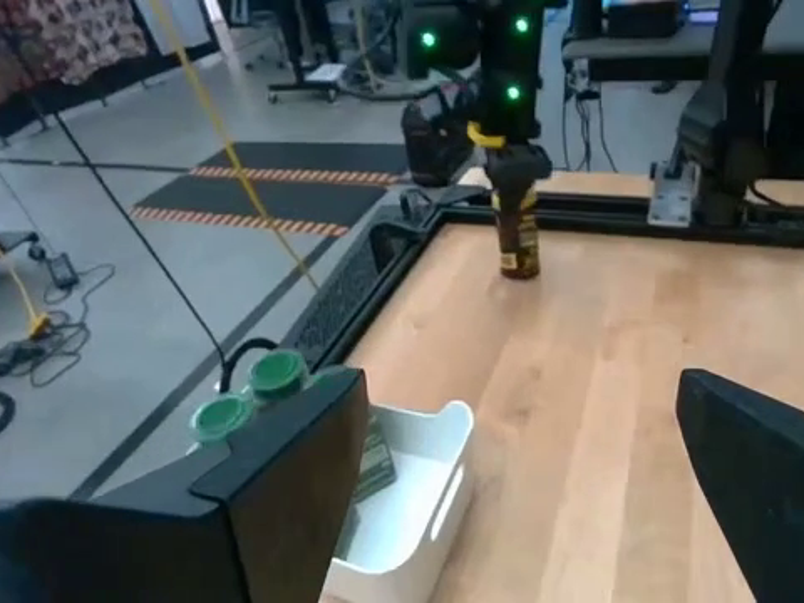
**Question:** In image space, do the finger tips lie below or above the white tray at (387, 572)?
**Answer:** In the shot, the finger tips are above the white tray at (387, 572).

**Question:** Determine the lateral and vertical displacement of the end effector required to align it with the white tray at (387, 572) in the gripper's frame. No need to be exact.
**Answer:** Aligning the claw with the white tray at (387, 572) in the gripper's own frame takes 6 cm left and 19 cm down.

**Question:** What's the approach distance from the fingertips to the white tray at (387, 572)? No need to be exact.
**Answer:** The white tray at (387, 572): 14 cm.

